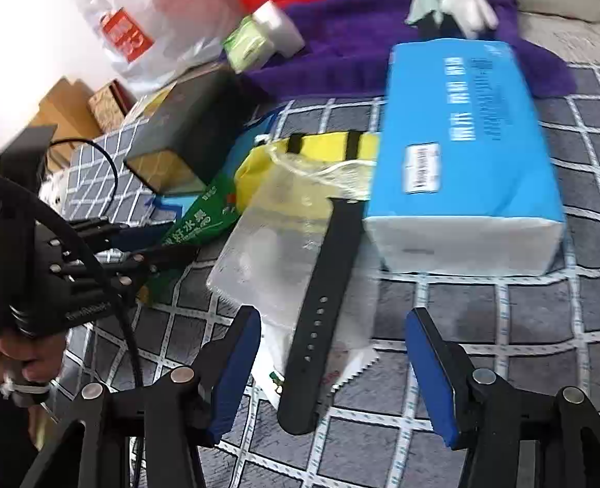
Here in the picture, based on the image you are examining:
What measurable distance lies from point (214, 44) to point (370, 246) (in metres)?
0.452

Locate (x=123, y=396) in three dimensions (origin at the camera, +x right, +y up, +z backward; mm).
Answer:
(-51, -43, -73)

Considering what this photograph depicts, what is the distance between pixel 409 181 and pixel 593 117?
7.53 inches

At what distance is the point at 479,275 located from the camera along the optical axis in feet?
0.479

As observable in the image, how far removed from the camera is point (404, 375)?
0.143m

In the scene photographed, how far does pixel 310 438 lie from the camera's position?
146 mm

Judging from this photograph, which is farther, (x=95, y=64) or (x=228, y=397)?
(x=95, y=64)

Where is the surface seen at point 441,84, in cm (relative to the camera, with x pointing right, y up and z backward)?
(7.7, 8.9, -14.9)

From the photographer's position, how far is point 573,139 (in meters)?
0.155

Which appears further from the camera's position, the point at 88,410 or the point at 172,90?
the point at 172,90

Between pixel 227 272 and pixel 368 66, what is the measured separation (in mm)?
196

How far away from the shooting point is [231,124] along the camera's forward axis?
0.288 m

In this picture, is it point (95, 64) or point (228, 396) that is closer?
point (228, 396)

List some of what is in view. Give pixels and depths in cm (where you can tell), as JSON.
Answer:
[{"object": "black strap", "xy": [322, 310], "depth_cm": 15.8}, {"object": "clear plastic bag", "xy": [270, 253]}]

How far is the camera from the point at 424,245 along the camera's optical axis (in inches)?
5.35

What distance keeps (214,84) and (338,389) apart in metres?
0.268

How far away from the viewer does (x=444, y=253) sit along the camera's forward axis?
13.7 centimetres

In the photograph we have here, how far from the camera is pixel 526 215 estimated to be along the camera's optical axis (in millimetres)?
102
